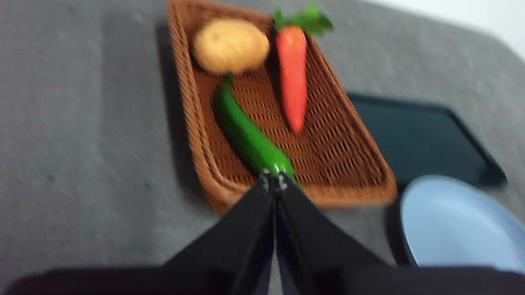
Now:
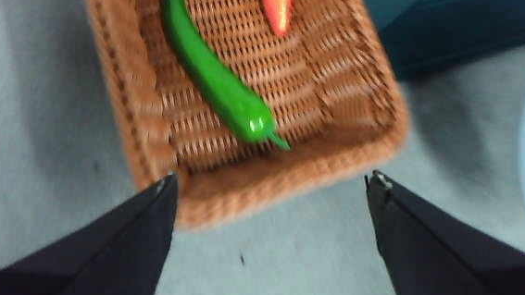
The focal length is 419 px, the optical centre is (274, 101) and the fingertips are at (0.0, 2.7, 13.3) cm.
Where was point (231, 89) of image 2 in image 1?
[263, 141]
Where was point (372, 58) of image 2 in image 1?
[366, 140]
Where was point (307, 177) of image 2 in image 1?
[321, 193]
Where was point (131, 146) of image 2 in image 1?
[197, 143]
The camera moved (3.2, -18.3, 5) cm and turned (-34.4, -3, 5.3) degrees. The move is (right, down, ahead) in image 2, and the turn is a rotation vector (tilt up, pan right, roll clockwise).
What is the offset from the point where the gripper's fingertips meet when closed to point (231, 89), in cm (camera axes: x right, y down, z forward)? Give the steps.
In image 1: (263, 141)
Lens distortion: small
Without the rotation = (263, 141) rotated by (34.4, 3, -5.3) degrees = (277, -130)
Shift in y = -130 - 89 = -219 px
Pixels from centre = -130 - 101 = -231 px
Depth = (focal length * move down - pixels from centre * move ahead) / shift = (419 * (-18.3) - (-231) * 5) / (-219) = (-7667.7 - (-1155)) / (-219) = -6512.7 / (-219) = 29.7 cm
Right of the camera = (x - centre x) * depth / focal length = (231 - 274) * 29.7 / 419 = -3.0 cm
Down from the camera = (y - centre y) * depth / focal length = (89 - 101) * 29.7 / 419 = -0.9 cm
From the fingertips = (right, down, depth) - fingertips = (-3.0, -0.9, 29.7) - (0.0, 2.7, 13.3) = (-3.0, -3.6, 16.4) cm
If I closed now, would that point be between the fingertips? no
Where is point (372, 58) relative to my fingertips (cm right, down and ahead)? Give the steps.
In image 1: (366, 140)
Lens distortion: small
Without the rotation = (366, 140) rotated by (34.4, 3, -5.3) degrees = (396, -145)
Shift in y = -145 - 58 = -203 px
Pixels from centre = -145 - 101 = -246 px
Depth = (focal length * move down - pixels from centre * move ahead) / shift = (419 * (-18.3) - (-246) * 5) / (-203) = (-7667.7 - (-1230)) / (-203) = -6437.7 / (-203) = 31.7 cm
Right of the camera = (x - centre x) * depth / focal length = (372 - 274) * 31.7 / 419 = 7.4 cm
Down from the camera = (y - centre y) * depth / focal length = (58 - 101) * 31.7 / 419 = -3.3 cm
From the fingertips = (right, down, depth) - fingertips = (7.4, -3.3, 31.7) - (0.0, 2.7, 13.3) = (7.4, -6.0, 18.4) cm
If I closed now, would that point be between the fingertips? no
